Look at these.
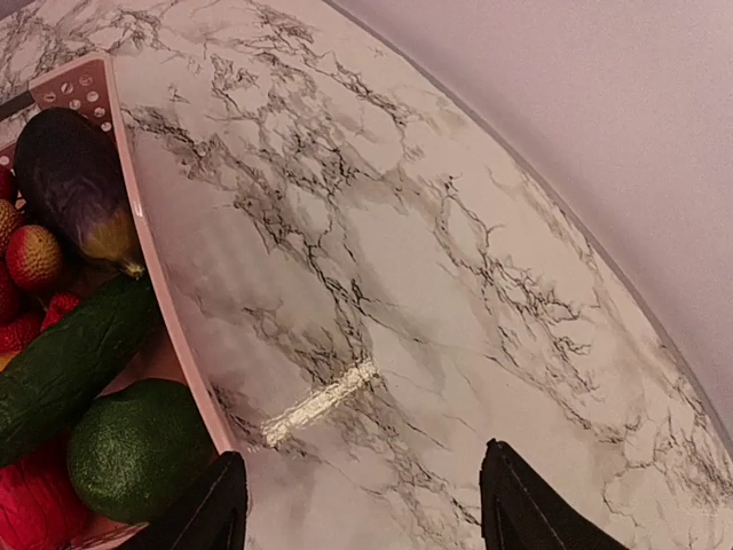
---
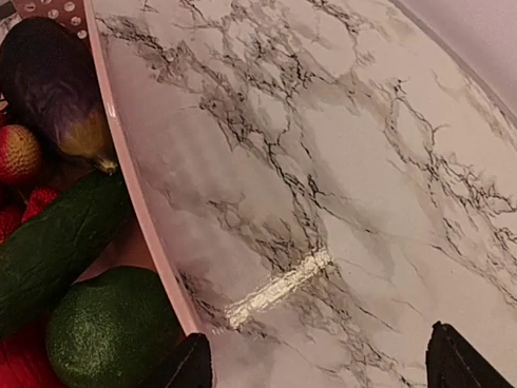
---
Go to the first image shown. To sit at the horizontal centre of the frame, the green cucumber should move right.
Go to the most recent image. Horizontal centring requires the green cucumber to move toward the right.
